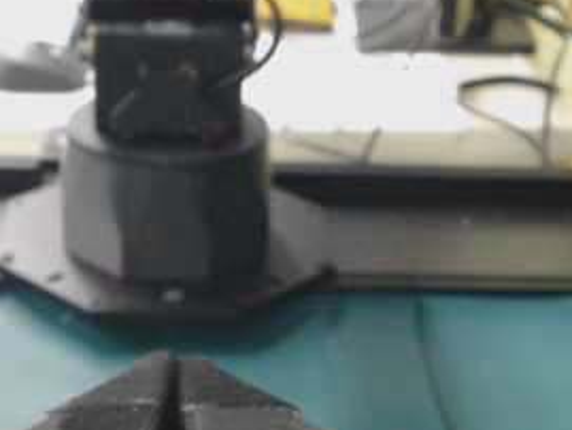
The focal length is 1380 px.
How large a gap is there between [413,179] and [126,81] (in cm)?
31.9

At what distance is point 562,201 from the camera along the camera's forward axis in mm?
953

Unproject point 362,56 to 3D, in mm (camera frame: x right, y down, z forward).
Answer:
(78, -163, 1464)

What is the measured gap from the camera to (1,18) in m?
1.46

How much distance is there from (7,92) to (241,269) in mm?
599

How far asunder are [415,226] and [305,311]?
0.474ft

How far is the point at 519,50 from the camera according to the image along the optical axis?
1516 mm

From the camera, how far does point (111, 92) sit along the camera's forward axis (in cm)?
67.5

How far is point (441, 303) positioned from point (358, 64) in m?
0.66

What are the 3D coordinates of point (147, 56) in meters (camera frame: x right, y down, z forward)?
(-0.065, -0.074, 0.657)

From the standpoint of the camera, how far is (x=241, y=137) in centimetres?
72.2

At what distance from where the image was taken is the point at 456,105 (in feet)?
4.42

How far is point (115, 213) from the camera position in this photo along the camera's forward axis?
2.387 ft

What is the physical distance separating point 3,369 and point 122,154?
13.3cm

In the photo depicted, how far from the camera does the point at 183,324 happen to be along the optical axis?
75.8 cm

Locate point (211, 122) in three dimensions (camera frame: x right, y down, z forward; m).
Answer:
(-0.037, -0.045, 0.689)

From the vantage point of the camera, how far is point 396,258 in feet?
2.83
